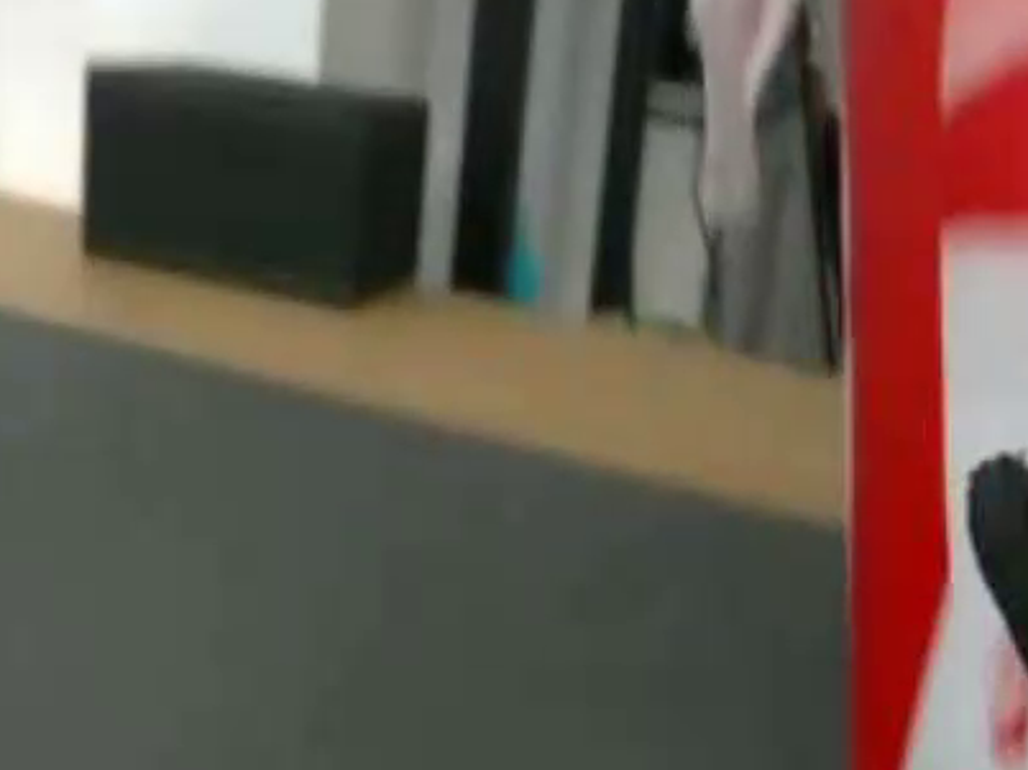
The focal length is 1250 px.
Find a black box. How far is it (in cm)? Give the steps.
Position in the image: (241, 177)
Endpoints: (86, 158), (420, 206)
Size in the image = √((420 - 86)² + (206 - 158)²) = 337 px
Real size ≈ 22.3 cm
Distance from the camera = focal length · real size / size in the image = 1250 · 22.3 / 337 = 82.7 cm
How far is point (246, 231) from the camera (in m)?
0.80
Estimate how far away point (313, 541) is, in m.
0.49
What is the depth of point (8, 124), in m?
1.01
